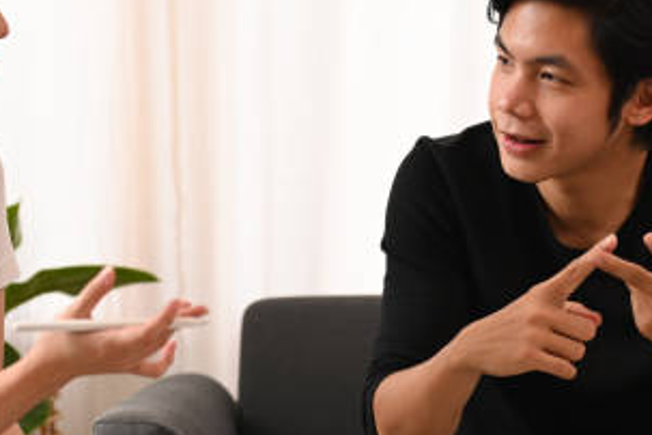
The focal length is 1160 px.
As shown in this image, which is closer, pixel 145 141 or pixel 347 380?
pixel 347 380

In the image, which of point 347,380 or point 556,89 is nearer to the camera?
point 556,89

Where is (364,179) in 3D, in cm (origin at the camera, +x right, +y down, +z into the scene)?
(9, -9, 269)

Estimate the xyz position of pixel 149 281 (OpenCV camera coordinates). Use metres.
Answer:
(-0.37, 0.13, 2.40)

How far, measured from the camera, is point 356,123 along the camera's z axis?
106 inches

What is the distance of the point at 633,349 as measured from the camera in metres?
1.56

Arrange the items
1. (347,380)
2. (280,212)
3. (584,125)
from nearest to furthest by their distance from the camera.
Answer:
(584,125) → (347,380) → (280,212)

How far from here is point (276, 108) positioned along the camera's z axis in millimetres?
2680

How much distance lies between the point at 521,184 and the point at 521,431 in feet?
1.12

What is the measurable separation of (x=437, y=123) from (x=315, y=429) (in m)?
0.84

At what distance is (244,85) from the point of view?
268 cm

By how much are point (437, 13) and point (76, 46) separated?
2.75ft

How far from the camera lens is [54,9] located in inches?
106

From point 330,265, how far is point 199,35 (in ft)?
2.01

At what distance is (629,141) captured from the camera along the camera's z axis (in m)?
1.61

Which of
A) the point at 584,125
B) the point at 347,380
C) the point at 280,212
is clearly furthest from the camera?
the point at 280,212

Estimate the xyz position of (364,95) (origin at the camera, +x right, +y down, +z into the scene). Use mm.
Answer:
(89, -280, 2693)

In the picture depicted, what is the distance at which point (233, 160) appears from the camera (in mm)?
2683

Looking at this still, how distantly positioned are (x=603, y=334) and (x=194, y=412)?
725 millimetres

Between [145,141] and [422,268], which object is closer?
[422,268]

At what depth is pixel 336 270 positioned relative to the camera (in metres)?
2.68

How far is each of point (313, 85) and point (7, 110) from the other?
71 centimetres

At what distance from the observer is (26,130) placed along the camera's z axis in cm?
269
